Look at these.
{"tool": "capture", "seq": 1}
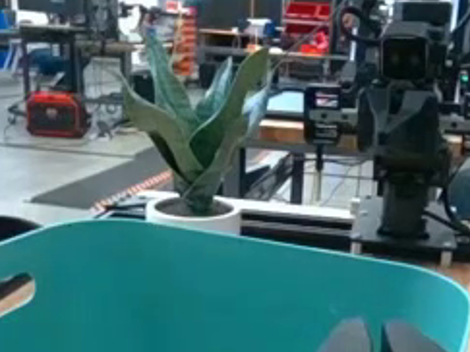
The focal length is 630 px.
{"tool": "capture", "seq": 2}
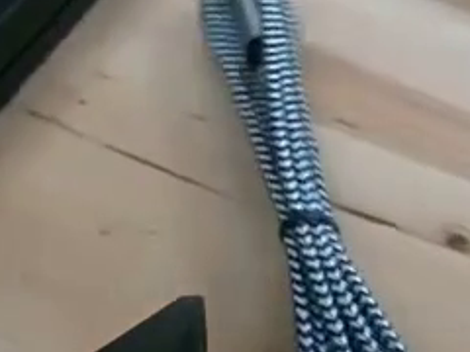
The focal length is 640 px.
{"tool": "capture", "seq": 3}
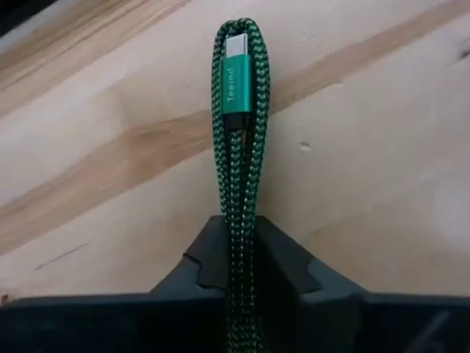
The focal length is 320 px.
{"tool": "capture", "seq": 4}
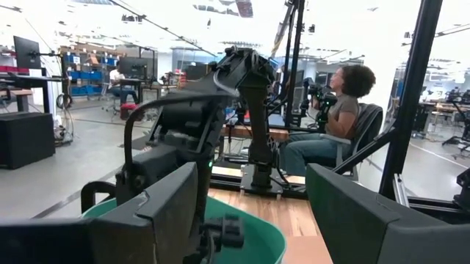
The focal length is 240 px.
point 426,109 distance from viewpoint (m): 4.54
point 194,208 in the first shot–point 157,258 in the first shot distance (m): 0.20
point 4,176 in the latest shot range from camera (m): 2.45
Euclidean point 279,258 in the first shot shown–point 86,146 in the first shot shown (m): 5.03
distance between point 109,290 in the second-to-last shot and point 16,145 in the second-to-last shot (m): 0.07
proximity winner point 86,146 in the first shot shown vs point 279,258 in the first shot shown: point 279,258 in the first shot shown
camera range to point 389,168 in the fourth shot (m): 0.66
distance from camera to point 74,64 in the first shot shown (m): 5.43
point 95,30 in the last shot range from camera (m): 4.95
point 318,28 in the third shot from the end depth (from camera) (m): 0.18
